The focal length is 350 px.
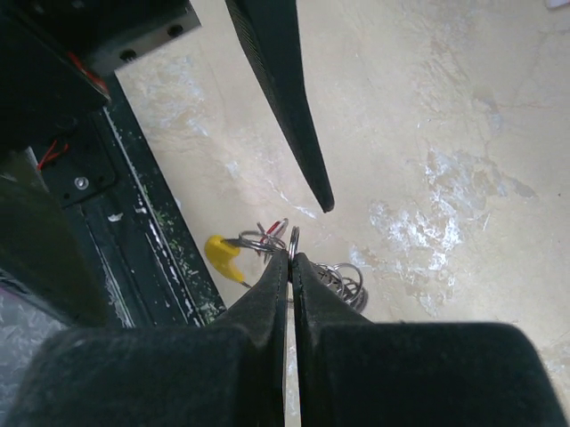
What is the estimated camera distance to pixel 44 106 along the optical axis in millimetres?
123

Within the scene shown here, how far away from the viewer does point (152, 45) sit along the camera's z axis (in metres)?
0.132

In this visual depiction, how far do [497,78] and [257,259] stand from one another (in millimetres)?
328

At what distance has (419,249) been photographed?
359 millimetres

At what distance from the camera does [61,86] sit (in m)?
0.119

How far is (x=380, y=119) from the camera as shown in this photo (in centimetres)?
37.9

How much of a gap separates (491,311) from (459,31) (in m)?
0.308

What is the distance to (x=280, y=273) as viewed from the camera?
0.363 feet

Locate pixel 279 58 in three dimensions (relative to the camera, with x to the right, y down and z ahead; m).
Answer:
(-0.003, -0.042, 0.092)

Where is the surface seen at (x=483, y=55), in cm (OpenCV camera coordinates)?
(21.4, -18.2, 38.5)

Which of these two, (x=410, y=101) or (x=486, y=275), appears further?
(x=410, y=101)

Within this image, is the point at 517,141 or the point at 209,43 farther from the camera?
the point at 209,43

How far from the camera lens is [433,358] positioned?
32 millimetres

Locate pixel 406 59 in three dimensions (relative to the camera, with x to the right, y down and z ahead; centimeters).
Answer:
(12.9, -17.8, 38.7)

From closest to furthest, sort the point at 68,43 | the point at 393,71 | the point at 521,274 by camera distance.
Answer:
the point at 68,43 < the point at 521,274 < the point at 393,71

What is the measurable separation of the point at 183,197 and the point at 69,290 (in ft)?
0.878

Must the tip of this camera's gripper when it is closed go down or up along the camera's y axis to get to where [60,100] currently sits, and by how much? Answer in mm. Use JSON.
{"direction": "up", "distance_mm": 58}

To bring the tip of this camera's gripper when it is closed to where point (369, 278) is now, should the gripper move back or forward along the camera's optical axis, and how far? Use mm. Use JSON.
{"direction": "forward", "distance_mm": 207}

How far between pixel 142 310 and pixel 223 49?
0.300 meters

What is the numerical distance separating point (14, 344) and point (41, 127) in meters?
0.334

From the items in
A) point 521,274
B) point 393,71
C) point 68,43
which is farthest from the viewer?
point 393,71

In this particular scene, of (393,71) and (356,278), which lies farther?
(393,71)

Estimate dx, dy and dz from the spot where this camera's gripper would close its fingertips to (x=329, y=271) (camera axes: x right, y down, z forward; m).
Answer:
(0.040, 0.039, 0.207)

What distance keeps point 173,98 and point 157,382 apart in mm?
408

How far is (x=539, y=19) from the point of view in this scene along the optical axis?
0.389 metres

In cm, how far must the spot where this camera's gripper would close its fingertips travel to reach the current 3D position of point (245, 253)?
22.0

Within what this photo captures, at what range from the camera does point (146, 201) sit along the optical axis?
37.6 centimetres
